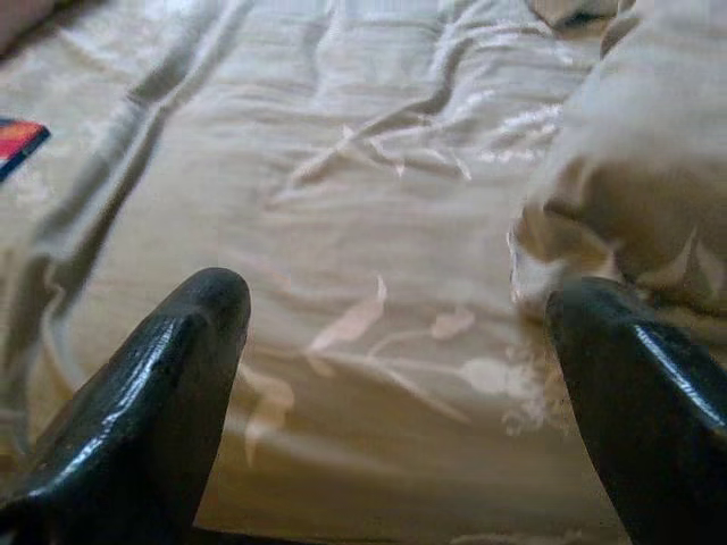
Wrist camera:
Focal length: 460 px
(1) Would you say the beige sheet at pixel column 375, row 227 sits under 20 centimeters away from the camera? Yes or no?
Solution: no
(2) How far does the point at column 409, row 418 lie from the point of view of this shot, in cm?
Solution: 27.2 centimeters
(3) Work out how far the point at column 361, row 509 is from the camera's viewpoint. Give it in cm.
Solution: 29.3 centimeters
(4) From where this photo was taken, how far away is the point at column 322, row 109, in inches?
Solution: 17.9 inches
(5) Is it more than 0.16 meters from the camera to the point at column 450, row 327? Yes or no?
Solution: yes
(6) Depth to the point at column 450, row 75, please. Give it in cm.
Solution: 48.7 centimeters
